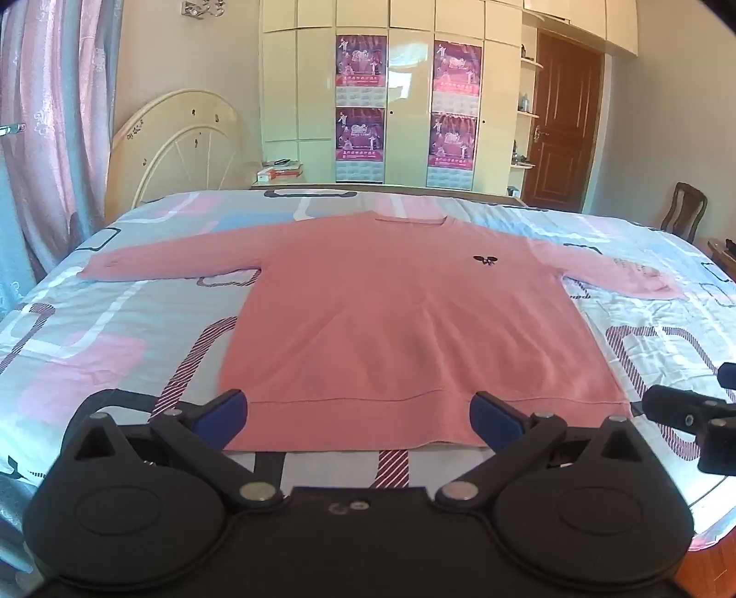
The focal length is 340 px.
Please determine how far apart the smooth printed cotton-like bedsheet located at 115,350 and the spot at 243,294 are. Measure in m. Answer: ~0.21 m.
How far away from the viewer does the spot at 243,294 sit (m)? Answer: ~0.48 m.
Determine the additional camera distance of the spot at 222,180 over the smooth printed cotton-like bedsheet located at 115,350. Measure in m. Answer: ~1.34 m.
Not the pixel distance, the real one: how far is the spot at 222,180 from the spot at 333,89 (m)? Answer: ~1.20 m.
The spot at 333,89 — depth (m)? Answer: ~2.19 m.
